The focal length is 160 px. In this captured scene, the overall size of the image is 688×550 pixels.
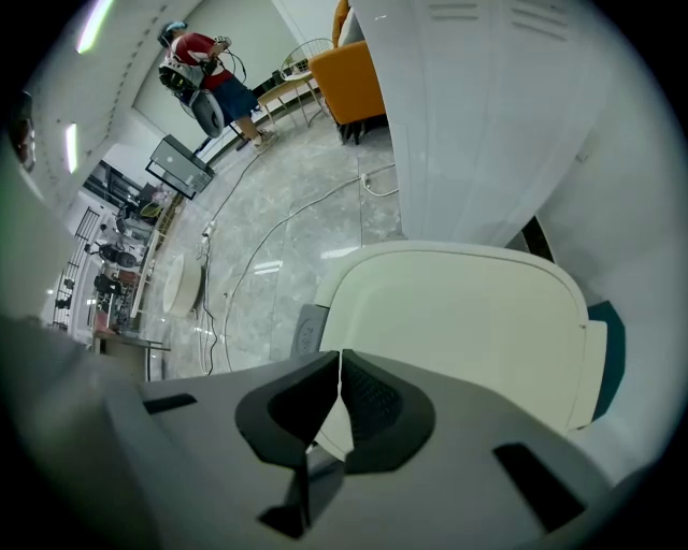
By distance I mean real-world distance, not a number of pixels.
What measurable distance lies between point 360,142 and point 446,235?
3.045ft

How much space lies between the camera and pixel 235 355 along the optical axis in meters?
0.710

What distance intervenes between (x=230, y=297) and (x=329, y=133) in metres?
1.417

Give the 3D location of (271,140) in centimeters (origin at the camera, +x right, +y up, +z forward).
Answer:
(-87.0, 158.4, 152.8)

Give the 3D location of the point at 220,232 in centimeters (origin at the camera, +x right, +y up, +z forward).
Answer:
(-104.1, 33.3, 115.8)

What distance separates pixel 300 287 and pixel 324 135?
4.118ft

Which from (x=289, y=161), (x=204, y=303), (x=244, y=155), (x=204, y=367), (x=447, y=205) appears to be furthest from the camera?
(x=244, y=155)

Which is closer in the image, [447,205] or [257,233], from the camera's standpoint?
[447,205]

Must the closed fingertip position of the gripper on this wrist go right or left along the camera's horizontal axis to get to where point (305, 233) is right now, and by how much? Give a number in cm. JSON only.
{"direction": "left", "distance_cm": 18.2}

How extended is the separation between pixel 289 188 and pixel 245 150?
6.100 feet

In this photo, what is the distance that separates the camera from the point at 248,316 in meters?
0.750

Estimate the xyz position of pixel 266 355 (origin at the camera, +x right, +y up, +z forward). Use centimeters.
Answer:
(-35.4, -37.9, 64.8)

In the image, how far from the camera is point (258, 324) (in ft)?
2.334

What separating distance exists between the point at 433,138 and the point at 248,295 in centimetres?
95.1

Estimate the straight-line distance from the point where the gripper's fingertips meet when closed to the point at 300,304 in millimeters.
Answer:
590

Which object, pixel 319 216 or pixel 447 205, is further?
pixel 319 216

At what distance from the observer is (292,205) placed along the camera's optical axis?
2.929ft

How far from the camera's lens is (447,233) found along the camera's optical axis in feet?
1.233

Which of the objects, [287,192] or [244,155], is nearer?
[287,192]

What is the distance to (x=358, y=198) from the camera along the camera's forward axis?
73.4 cm

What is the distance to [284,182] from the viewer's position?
1.029 meters

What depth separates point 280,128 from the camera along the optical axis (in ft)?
5.339

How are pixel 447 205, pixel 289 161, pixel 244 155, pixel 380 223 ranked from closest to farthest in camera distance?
pixel 447 205 < pixel 380 223 < pixel 289 161 < pixel 244 155

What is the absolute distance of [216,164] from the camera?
240.7 cm

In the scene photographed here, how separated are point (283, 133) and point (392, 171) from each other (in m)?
1.653

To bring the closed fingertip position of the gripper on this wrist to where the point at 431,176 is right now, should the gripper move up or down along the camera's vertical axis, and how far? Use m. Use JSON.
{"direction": "up", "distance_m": 0.241}

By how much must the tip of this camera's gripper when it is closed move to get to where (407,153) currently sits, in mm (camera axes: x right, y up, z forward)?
(130, 281, 151)
